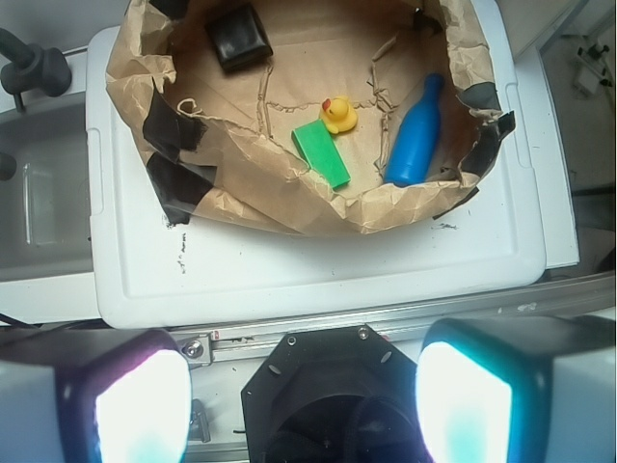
Find the depth of the green block. [cm] Tell me briefly. Answer: Around 27.5 cm.
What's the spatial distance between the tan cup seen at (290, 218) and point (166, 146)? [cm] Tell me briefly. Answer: I can't find the tan cup in this picture.
